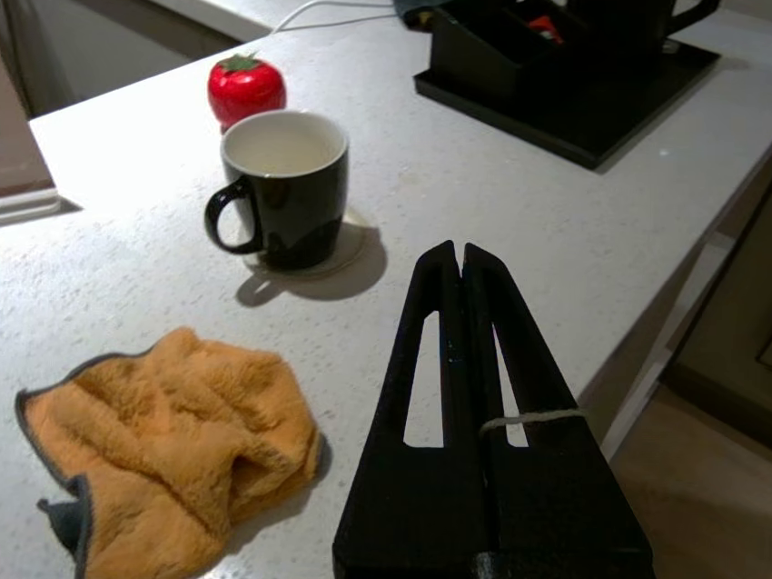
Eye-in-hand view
The camera defines the axes x right, y up, z forward. What's the position of the cup relative to it in mm? Answer: (-96, 111, 440)
